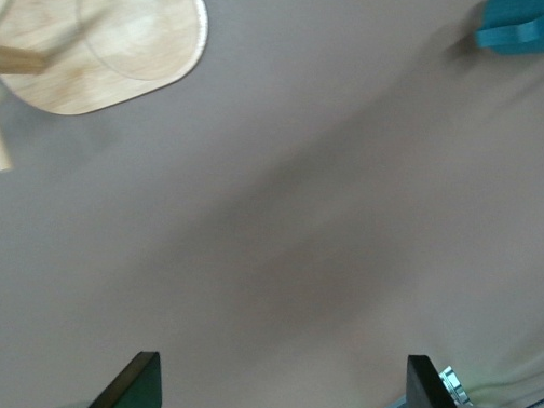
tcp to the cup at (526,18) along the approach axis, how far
0.290 meters
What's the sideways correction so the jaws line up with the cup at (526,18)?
right 0.233 meters
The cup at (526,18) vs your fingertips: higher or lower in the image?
higher
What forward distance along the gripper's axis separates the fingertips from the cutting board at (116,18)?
0.285 meters
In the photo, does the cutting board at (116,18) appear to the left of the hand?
yes
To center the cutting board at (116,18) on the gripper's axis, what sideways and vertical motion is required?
left 0.192 meters, up 0.229 meters
